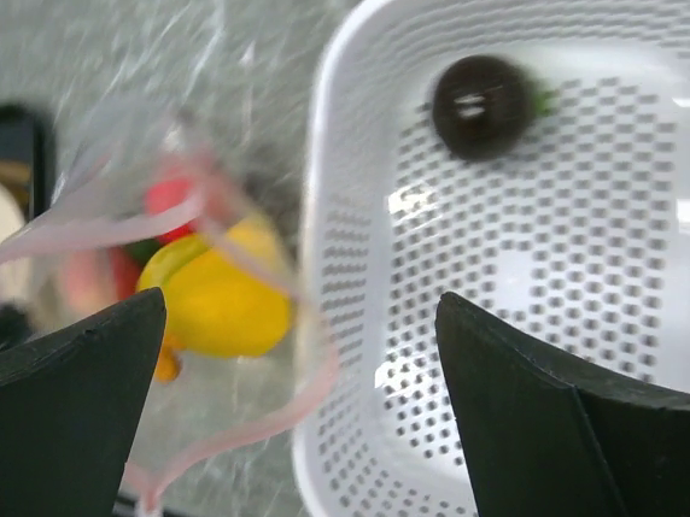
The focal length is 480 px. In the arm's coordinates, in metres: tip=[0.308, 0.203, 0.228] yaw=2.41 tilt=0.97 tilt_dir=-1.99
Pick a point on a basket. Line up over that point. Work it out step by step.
Basket: pixel (562, 235)
Spot straight below the gripper: (430, 277)
Gap right in the picture ≈ 0.086 m
Gap up in the picture ≈ 0.029 m
Picture right, in the arm's axes = (cos(yaw), sin(yaw)) = (cos(2.41), sin(2.41)) = (-0.744, 0.668)
Picture up, in the arm's axes = (-sin(yaw), cos(yaw)) = (-0.668, -0.744)
Move = gap right * picture right + gap up * picture up = 0.086 * (-0.744, 0.668) + 0.029 * (-0.668, -0.744) = (-0.083, 0.036) m
Goal = tip + move = (0.308, 0.203) + (-0.083, 0.036) = (0.225, 0.239) m
Distance to move = sqrt((-0.083)^2 + 0.036^2) = 0.090 m
Lined up to begin with (within 0.02 m)? 0.090 >= 0.02, so no
